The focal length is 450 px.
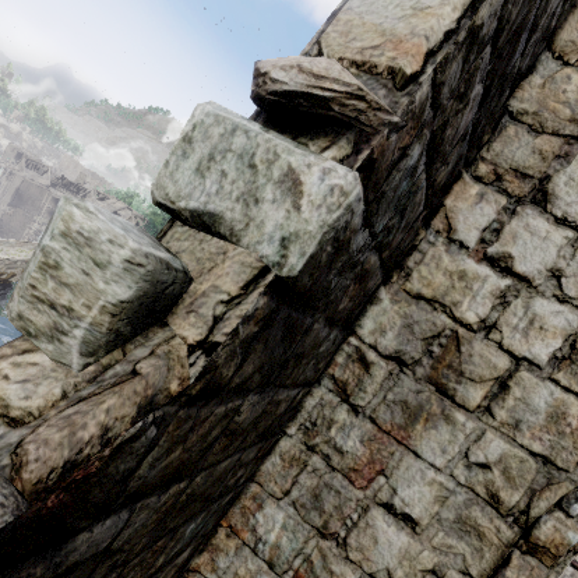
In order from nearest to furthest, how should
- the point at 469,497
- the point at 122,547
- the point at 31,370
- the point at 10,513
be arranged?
the point at 10,513, the point at 31,370, the point at 122,547, the point at 469,497

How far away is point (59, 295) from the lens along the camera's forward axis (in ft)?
3.53

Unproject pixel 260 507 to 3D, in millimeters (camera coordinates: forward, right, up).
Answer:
(3012, -205, -1554)

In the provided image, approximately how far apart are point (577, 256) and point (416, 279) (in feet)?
2.91

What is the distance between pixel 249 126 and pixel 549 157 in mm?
2317

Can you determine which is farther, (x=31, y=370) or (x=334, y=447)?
(x=334, y=447)

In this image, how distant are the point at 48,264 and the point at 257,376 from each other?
0.89 meters

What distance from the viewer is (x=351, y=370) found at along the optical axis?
302 cm

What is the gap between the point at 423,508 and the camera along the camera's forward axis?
2.76 meters

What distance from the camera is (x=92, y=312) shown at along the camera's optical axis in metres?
1.06

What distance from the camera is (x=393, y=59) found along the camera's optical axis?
1469 millimetres

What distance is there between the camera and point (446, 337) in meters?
2.91

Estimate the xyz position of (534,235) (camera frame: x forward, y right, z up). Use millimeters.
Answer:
(2893, 1464, 304)

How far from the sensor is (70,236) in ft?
3.61

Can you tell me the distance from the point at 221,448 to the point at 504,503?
1.85 metres

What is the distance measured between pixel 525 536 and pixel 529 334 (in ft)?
3.84

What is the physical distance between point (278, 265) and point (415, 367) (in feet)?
6.36

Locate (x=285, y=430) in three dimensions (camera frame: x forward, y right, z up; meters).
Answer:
(3.01, -0.03, -0.99)

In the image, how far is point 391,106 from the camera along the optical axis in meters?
1.43

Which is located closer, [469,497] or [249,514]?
[469,497]

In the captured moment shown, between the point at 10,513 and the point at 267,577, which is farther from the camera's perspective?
the point at 267,577

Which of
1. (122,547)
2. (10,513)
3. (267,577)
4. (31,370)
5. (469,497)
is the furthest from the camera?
(267,577)

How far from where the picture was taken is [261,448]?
2.72 m
